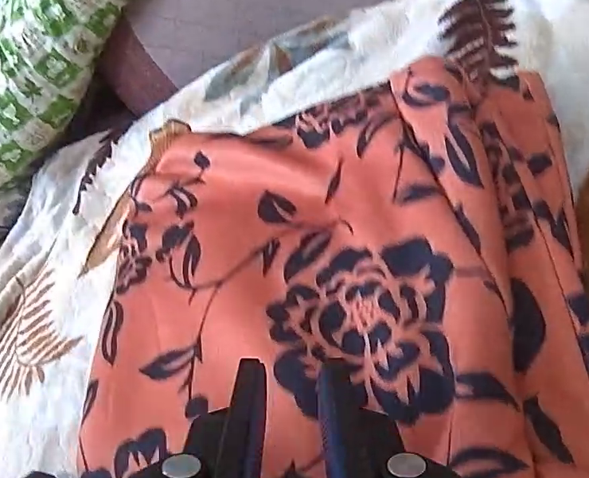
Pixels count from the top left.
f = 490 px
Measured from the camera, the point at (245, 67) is 426 millimeters away.
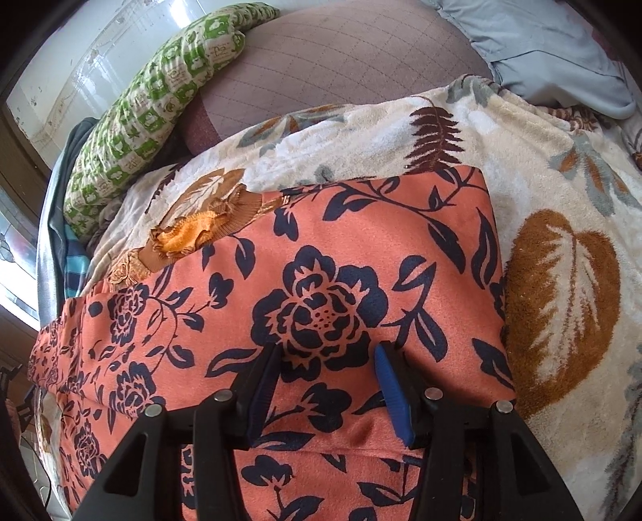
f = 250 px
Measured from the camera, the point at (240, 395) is 76 millimeters away.
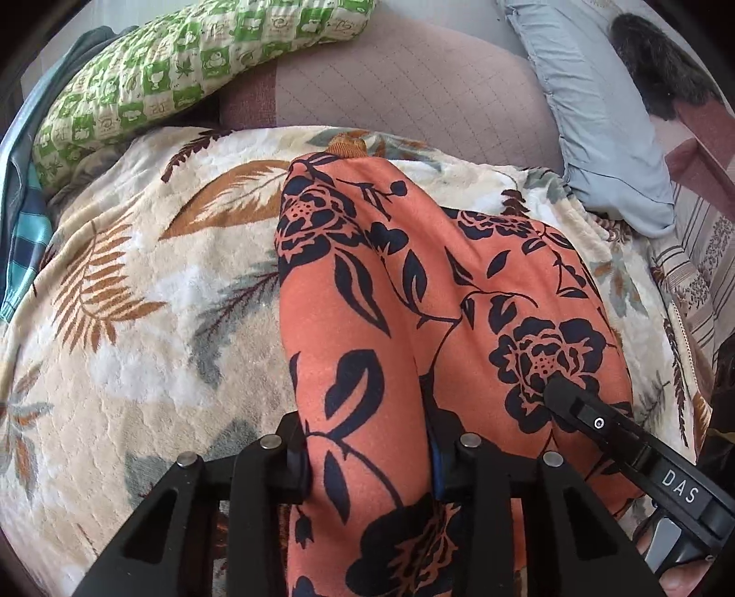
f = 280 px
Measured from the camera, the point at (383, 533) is 63 millimeters away.
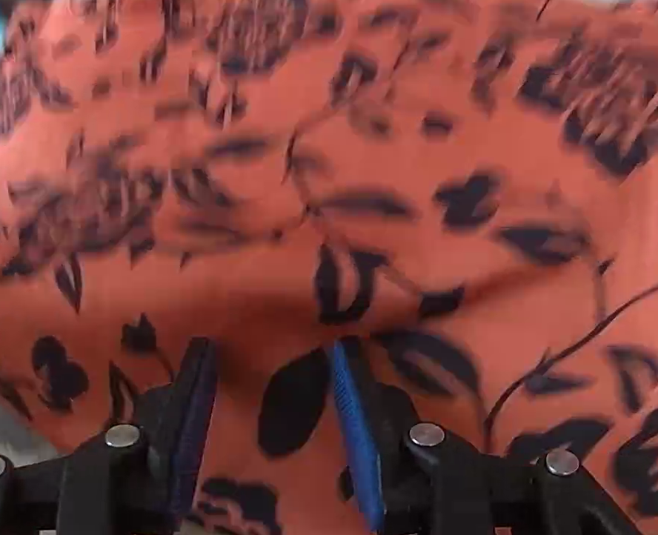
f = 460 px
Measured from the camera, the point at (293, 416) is 125 millimeters away.
